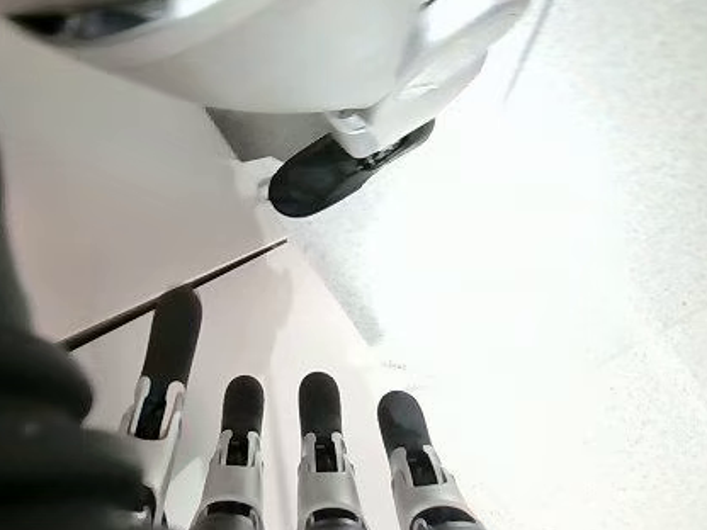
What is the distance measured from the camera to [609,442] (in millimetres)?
651

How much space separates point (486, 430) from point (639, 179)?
1.032ft

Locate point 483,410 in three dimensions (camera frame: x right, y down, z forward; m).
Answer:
(0.145, 0.170, 0.648)

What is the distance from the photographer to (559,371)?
2.125 feet

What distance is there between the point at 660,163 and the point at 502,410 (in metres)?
0.31

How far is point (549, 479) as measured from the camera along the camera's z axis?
0.65 meters

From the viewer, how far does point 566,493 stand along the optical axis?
25.66 inches

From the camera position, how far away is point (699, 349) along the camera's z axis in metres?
0.65

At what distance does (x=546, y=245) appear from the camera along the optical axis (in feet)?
2.10

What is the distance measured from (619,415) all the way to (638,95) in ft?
1.12

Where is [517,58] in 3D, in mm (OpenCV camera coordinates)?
(166, -217, 622)

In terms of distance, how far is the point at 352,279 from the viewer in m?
0.64

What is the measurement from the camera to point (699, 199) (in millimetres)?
636

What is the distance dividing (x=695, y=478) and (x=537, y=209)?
1.107ft

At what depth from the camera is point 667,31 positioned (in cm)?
61.9

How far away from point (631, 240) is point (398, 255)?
0.24 m

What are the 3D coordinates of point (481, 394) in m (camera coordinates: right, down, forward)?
(0.143, 0.152, 0.648)

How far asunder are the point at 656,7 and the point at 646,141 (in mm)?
130
